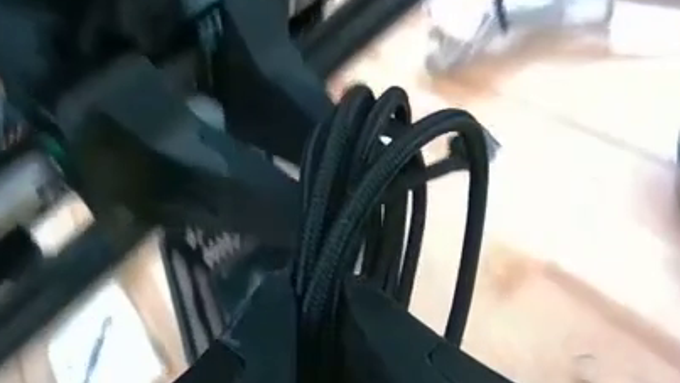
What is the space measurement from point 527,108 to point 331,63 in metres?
0.212

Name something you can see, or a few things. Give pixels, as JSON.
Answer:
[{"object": "cord", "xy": [383, 194]}]

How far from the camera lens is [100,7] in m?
0.153

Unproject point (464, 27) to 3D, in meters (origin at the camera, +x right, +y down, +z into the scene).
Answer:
(0.100, -0.134, 0.469)

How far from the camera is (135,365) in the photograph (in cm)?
42.7

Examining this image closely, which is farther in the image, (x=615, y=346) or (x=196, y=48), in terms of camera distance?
(x=615, y=346)

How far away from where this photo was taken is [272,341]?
73 millimetres

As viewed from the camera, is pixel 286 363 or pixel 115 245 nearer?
pixel 286 363

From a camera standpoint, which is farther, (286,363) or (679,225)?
(679,225)

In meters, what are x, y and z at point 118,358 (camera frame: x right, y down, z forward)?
(-0.186, 0.140, 0.438)

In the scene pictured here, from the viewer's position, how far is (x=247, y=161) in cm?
14.3

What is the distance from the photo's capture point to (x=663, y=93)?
38.7cm

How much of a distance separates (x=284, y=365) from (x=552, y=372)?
27.2 cm

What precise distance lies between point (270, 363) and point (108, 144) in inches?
3.75

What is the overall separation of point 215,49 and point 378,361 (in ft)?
0.440

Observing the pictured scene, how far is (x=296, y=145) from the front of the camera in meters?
0.170

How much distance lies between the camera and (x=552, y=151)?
39.5 centimetres

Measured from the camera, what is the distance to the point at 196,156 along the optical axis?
0.139 meters
